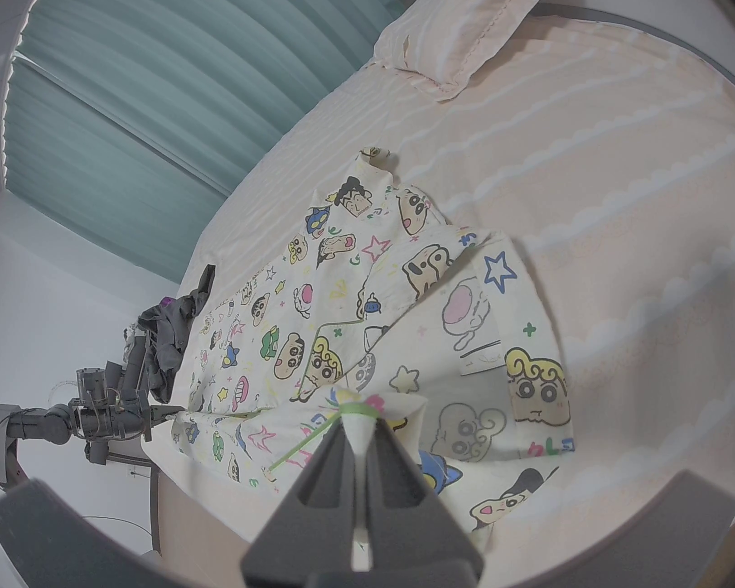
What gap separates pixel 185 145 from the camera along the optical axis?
114.0 centimetres

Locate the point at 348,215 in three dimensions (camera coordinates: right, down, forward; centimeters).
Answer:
(-2.3, -9.6, 27.8)

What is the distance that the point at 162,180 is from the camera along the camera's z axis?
1292 mm

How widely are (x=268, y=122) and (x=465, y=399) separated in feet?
5.47

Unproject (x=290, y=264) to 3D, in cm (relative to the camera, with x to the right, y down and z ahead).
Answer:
(-11.6, -4.4, 34.1)

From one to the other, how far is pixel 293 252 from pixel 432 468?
1.037 ft

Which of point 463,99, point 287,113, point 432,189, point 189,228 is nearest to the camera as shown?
point 432,189

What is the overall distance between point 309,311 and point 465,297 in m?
0.17

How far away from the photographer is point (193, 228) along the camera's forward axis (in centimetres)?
171.2

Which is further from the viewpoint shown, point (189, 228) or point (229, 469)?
point (189, 228)

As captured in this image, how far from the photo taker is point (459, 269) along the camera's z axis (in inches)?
6.68

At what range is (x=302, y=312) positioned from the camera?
27.3 centimetres

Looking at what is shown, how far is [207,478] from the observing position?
0.868 ft

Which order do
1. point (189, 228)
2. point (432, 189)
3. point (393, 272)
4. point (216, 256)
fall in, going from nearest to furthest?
point (393, 272)
point (432, 189)
point (216, 256)
point (189, 228)

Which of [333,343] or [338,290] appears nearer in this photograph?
[333,343]

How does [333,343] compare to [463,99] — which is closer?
[333,343]

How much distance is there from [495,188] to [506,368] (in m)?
0.15

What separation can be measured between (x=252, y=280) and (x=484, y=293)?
382mm

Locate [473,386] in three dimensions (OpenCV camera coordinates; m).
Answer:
(0.066, 0.057, 0.134)

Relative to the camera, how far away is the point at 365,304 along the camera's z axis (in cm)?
20.5

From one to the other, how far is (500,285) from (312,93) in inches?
60.84

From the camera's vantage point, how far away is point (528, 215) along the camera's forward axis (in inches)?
6.26

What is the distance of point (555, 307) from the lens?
0.13 m
